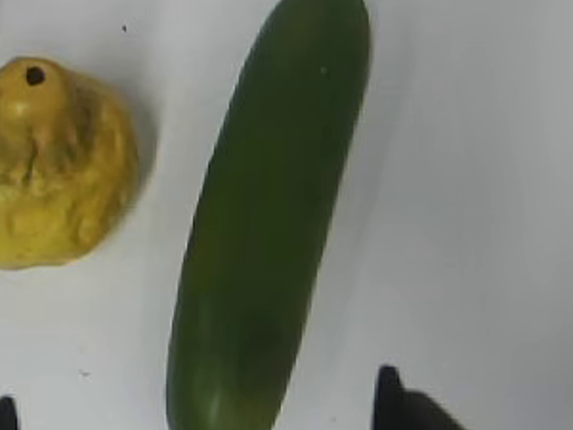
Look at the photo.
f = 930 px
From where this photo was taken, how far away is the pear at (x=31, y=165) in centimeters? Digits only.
28.5
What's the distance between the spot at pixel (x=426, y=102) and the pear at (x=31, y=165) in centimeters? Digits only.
15.2
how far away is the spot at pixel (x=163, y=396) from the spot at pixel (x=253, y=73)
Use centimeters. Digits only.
11.9
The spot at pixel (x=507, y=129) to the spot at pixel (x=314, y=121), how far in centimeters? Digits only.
8.1
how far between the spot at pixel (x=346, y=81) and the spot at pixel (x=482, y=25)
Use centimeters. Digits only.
7.1
